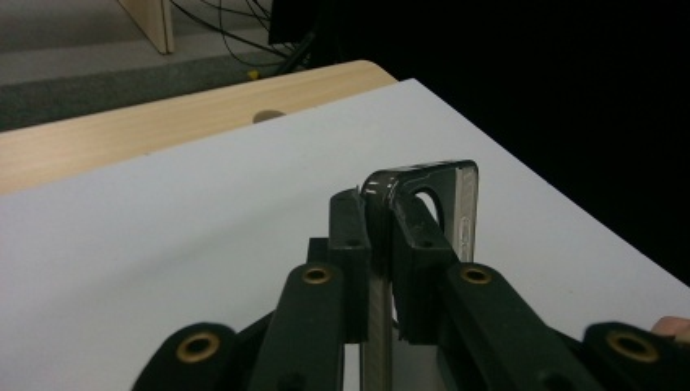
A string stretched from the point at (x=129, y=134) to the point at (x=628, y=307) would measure 54 centimetres.
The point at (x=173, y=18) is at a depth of 175 centimetres.
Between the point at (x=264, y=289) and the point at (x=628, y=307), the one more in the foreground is the point at (x=264, y=289).
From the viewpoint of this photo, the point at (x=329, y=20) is 131 centimetres away.
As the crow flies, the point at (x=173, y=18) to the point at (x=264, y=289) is 194 centimetres.
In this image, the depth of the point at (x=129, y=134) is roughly 36 centimetres.
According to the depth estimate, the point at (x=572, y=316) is 33 centimetres from the camera.
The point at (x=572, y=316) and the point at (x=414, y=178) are 31 centimetres apart.
